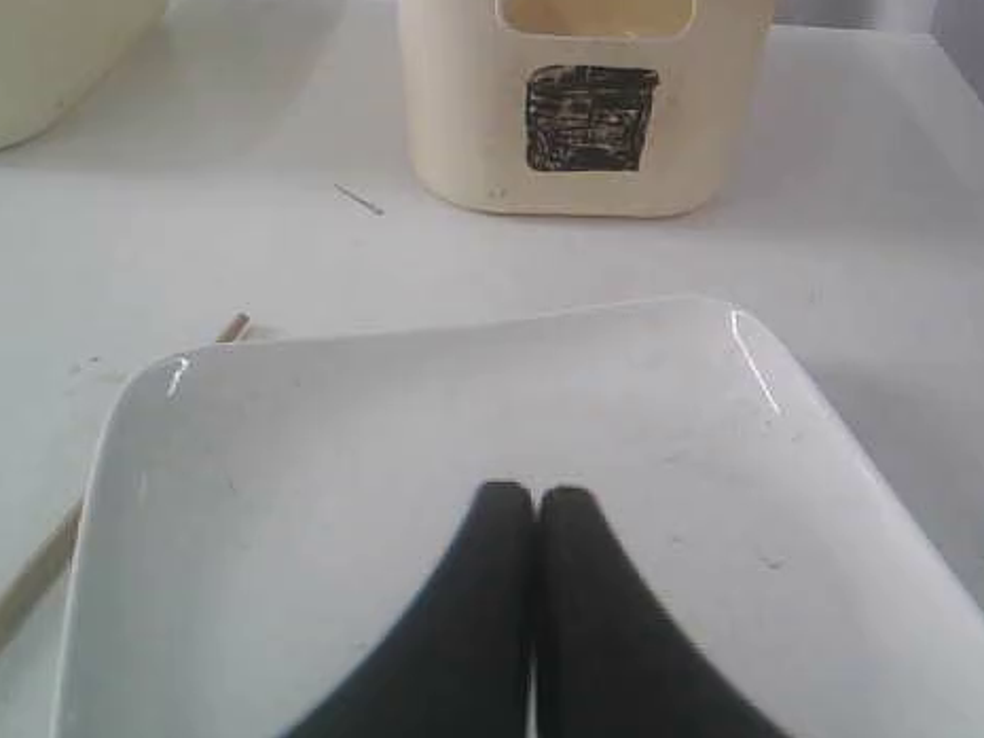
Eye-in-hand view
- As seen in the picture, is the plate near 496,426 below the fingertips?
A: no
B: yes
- A
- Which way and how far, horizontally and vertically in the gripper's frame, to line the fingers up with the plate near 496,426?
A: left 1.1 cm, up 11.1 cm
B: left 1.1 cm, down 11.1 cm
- B
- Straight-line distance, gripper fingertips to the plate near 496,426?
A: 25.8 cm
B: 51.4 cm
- A
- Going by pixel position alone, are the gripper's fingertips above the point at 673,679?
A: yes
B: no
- A
